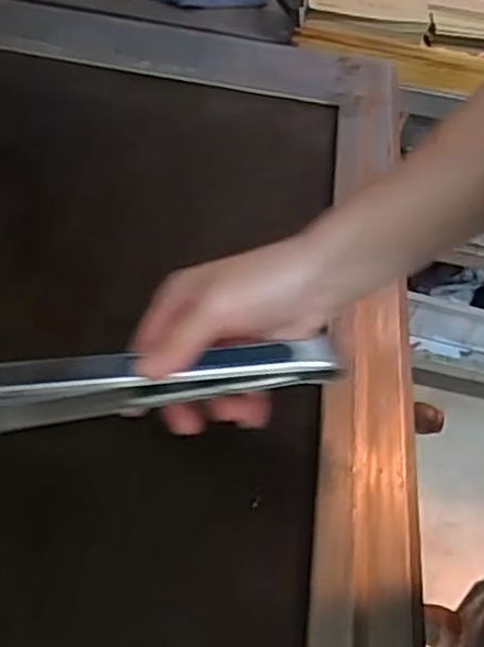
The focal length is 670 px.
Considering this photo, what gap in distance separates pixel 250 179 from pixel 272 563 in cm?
33.8

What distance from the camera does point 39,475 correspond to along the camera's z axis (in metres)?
0.376

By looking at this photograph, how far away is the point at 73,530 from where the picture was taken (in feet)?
1.207

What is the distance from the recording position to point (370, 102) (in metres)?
0.668

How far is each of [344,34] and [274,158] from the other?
1.390 ft

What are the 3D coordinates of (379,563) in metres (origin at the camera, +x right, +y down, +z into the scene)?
(0.078, 0.136, 0.412)

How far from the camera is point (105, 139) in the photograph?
0.591 meters

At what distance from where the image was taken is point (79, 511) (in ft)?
1.222

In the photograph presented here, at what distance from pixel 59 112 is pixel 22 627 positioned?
1.440 ft

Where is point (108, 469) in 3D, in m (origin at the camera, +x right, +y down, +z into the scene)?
(-0.077, 0.082, 0.386)

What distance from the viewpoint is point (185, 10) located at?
99.9 centimetres

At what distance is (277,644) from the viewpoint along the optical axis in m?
0.363

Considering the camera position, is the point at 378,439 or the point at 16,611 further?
the point at 378,439

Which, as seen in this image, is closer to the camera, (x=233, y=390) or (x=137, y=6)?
(x=233, y=390)

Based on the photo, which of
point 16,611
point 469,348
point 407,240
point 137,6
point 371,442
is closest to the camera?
point 16,611

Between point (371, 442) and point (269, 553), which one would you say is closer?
point (269, 553)

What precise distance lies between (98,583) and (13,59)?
523 mm

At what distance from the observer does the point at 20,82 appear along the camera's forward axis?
61.7cm

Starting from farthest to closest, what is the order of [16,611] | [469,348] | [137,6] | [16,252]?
1. [469,348]
2. [137,6]
3. [16,252]
4. [16,611]

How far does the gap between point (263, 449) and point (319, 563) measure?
0.069 meters

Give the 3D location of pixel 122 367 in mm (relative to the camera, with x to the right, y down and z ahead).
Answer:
(-67, 24, 374)

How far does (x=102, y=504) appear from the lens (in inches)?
14.85

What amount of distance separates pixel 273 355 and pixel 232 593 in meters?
0.128
